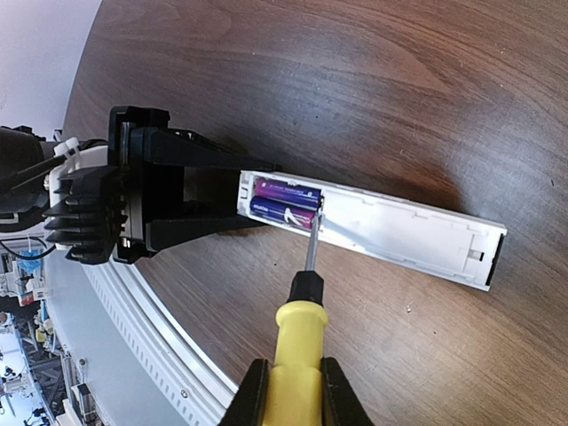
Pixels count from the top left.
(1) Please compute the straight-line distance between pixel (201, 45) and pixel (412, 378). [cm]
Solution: 30.6
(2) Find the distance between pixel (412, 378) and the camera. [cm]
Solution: 15.3
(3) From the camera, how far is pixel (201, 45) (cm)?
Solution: 23.7
